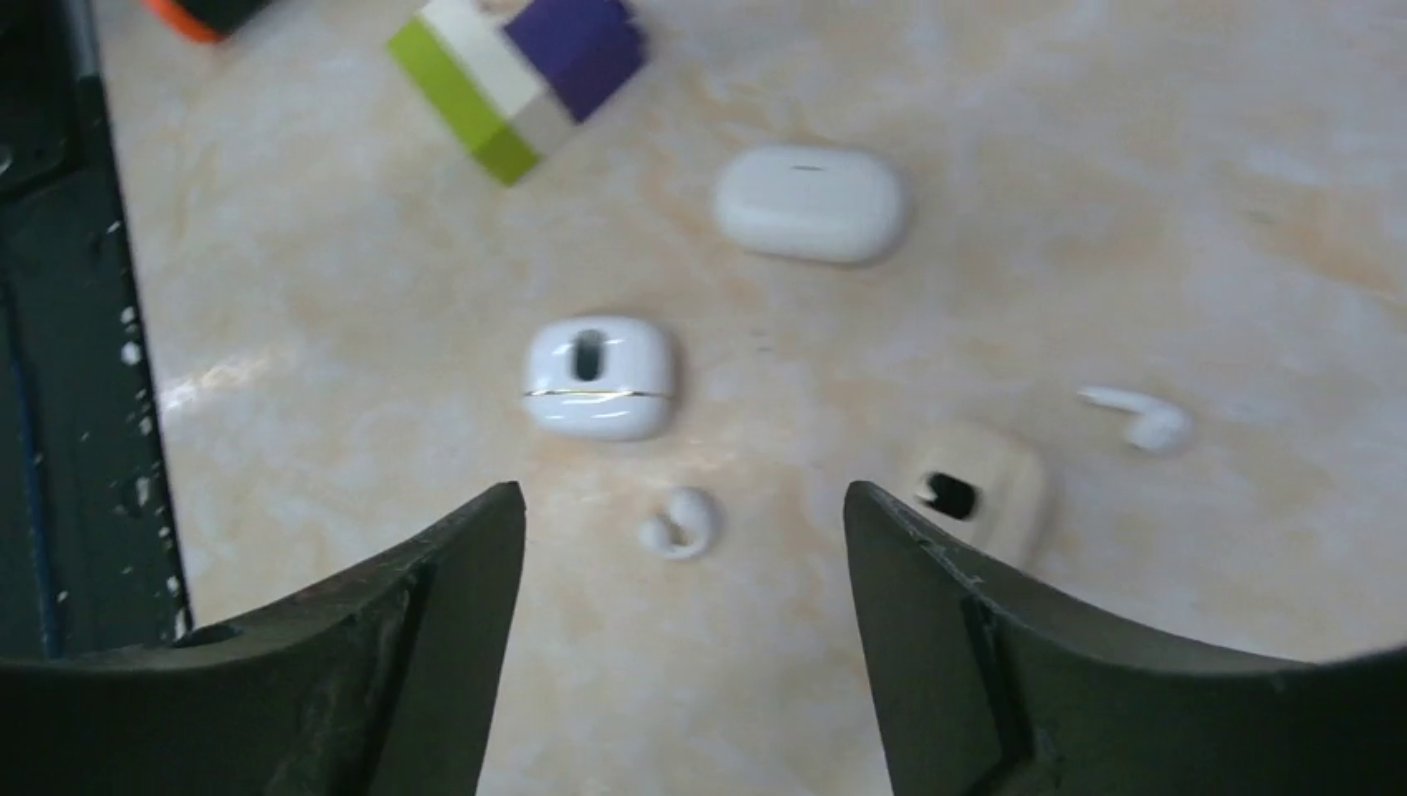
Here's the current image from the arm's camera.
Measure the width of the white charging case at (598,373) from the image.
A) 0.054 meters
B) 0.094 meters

A

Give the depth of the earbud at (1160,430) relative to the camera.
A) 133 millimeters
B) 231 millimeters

B

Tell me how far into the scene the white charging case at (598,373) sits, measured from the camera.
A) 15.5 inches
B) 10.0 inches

B

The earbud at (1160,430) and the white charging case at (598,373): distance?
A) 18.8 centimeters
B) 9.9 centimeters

A

